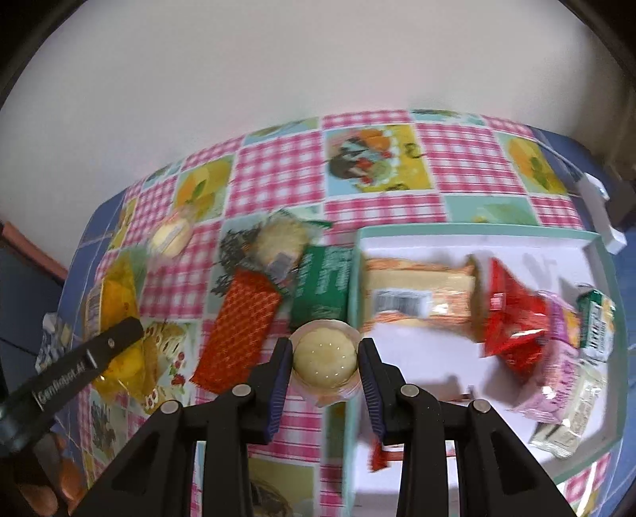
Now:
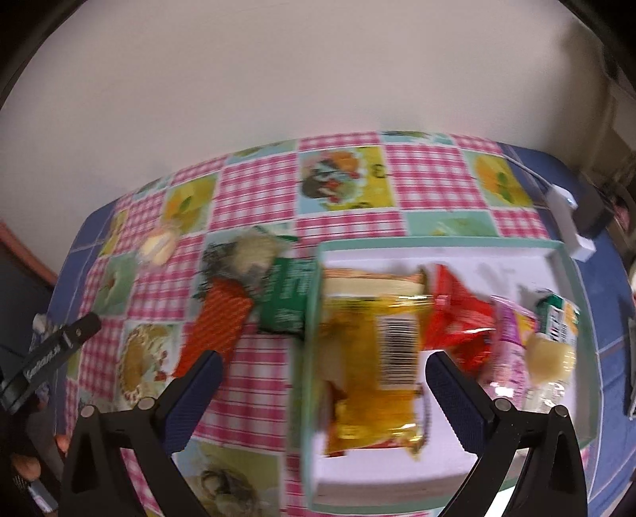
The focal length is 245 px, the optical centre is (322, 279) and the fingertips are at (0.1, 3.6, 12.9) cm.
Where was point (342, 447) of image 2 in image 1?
[385, 460]
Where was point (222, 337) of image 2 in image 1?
[246, 337]
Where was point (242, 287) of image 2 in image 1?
[269, 280]
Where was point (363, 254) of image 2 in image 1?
[405, 242]
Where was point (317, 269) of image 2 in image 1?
[355, 258]
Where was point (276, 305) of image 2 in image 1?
[310, 301]
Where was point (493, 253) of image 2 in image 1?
[535, 243]
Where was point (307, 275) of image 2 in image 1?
[346, 266]
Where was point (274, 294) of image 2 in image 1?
[307, 287]
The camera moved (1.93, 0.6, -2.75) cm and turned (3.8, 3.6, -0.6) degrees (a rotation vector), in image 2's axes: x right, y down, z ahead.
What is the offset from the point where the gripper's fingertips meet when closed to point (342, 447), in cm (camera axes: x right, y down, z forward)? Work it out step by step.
Same point in image 1: (385, 460)
Lens distortion: too large to triangulate
Depth ~ 13.6 cm
Right of the camera ~ 1.3 cm
Down from the camera ~ 11.3 cm
From the fingertips = (right, down, depth) - fingertips = (1.3, 11.3, 13.6) - (0.1, 3.6, 12.9) = (1.2, 7.7, 0.7) cm
If I closed now, would that point be between the fingertips? no
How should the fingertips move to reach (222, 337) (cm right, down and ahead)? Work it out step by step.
Same point in image 1: (246, 337)
Lens distortion: too large to triangulate
Depth ~ 21.9 cm
Right of the camera ~ -9.7 cm
Down from the camera ~ 5.7 cm
From the fingertips = (right, down, depth) - fingertips = (-9.7, 5.7, 21.9) - (0.1, 3.6, 12.9) = (-9.8, 2.1, 9.0) cm
If I closed now, would that point be between the fingertips? no
